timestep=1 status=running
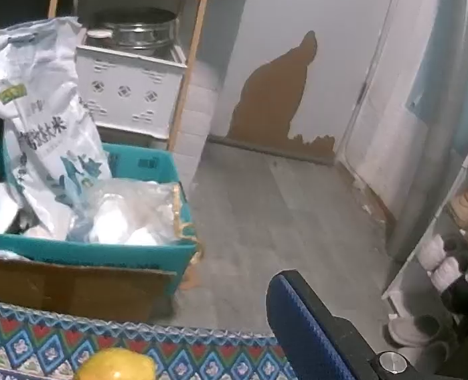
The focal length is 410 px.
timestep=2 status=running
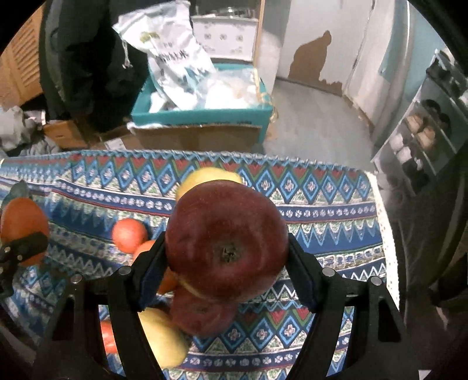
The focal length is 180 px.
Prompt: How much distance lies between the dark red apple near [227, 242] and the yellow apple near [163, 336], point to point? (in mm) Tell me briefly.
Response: The distance is about 135 mm.

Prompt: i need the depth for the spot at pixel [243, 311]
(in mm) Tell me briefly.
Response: Roughly 181 mm from the viewpoint.

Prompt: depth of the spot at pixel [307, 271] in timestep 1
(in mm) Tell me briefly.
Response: The camera is 1301 mm from the spot at pixel [307, 271] in timestep 1.

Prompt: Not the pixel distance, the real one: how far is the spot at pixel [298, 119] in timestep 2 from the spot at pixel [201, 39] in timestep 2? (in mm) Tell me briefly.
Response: Somewhere around 760 mm.

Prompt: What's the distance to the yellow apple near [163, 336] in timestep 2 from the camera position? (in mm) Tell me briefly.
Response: Its depth is about 118 mm.

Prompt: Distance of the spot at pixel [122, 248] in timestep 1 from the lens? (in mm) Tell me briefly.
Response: The spot at pixel [122, 248] in timestep 1 sits about 589 mm away.

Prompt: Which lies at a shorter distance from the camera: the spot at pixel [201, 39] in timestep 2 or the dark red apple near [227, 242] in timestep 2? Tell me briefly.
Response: I'd say the dark red apple near [227, 242] in timestep 2.

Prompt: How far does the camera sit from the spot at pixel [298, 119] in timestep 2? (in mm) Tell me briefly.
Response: It's roughly 996 mm from the lens.

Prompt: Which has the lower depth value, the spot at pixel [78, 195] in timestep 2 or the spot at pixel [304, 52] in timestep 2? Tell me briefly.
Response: That's the spot at pixel [78, 195] in timestep 2.

